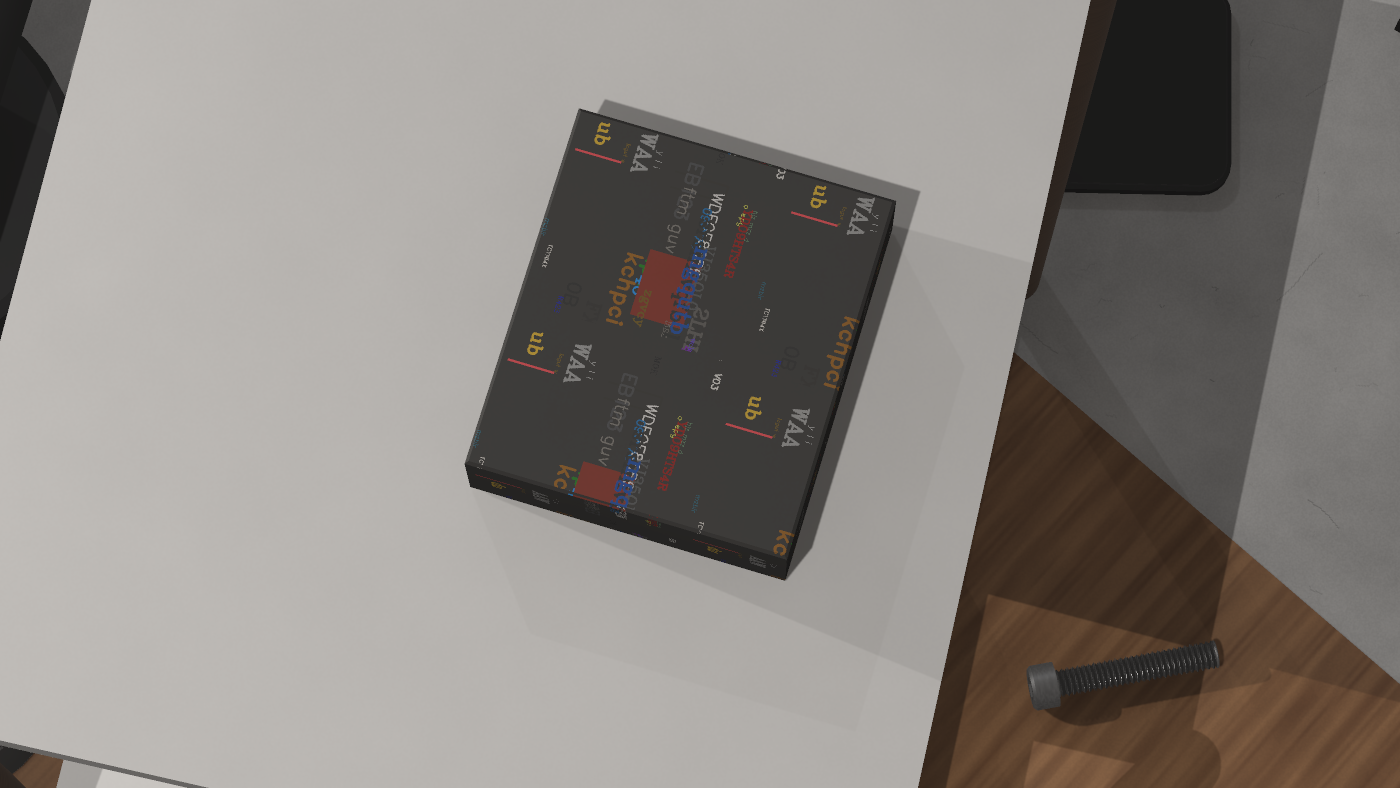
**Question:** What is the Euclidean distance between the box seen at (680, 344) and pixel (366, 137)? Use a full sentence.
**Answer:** Measured in 3D, the distance from the box seen at (680, 344) to pixel (366, 137) is 0.101 meters.

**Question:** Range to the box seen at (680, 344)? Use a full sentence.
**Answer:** In this image, the depth of the box seen at (680, 344) is roughly 1.119 meters.

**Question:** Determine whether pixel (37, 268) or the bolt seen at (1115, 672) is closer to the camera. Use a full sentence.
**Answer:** Comparing pixel (37, 268) and the bolt seen at (1115, 672), the smaller distance from the camera belongs to pixel (37, 268).

